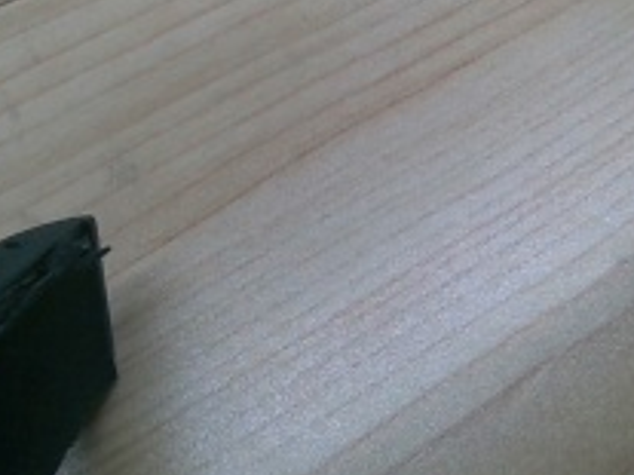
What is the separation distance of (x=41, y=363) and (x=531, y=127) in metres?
0.08

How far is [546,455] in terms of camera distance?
3.53 inches

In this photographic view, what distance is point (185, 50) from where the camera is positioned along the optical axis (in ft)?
0.40

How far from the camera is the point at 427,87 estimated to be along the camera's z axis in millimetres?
115

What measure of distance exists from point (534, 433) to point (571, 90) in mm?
59

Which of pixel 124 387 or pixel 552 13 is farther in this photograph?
pixel 552 13

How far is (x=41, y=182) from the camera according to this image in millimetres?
112

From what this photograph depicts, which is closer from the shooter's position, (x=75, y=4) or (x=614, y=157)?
(x=614, y=157)

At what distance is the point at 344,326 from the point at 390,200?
0.02 m

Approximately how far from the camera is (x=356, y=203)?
0.11 m

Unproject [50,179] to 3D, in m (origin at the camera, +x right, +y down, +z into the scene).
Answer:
(-0.044, -0.010, 0.112)

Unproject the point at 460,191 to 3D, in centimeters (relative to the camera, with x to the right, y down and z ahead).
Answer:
(2.3, -0.8, 10.6)

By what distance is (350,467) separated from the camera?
0.09 m

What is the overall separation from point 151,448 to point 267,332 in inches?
0.87

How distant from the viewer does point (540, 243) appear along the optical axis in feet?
0.33

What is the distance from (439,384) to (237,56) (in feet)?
0.22

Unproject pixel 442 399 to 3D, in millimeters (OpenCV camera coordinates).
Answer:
(18, 23, 94)

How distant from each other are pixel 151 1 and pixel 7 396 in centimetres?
8.3

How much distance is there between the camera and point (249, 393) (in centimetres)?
9.6

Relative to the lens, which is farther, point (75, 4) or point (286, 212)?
point (75, 4)

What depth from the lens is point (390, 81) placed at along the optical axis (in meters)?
0.12
